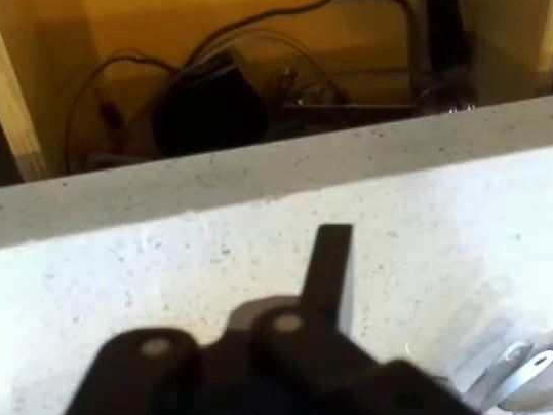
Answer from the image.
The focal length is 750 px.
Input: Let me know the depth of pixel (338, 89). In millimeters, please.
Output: 466
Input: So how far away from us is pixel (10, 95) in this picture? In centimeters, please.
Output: 32.6
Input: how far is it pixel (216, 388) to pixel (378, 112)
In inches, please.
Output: 14.8
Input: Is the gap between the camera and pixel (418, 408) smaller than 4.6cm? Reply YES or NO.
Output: NO
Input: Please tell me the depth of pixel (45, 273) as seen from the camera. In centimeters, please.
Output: 27.9
